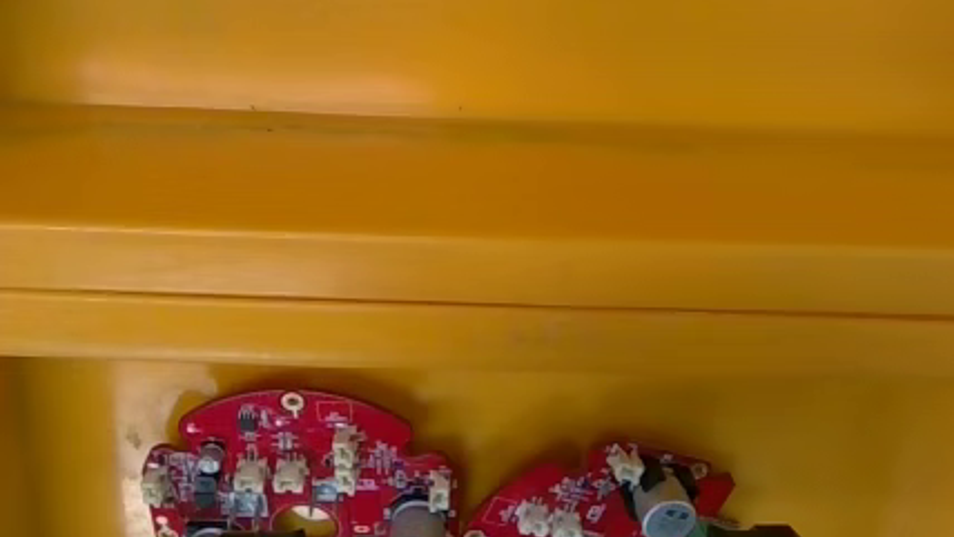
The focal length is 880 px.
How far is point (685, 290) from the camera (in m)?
0.180
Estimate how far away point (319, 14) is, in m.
0.225
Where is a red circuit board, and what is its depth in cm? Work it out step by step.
Location: (261, 460)
Endpoints: (152, 452), (454, 532)
Size in pixels = sqrt((454 - 152)**2 + (532 - 452)**2) = 312 px
Physical size ~ 9.1 cm
Depth = focal length * physical size / size in pixels = 880 * 9.1 / 312 = 25.7 cm
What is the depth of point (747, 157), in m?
0.223
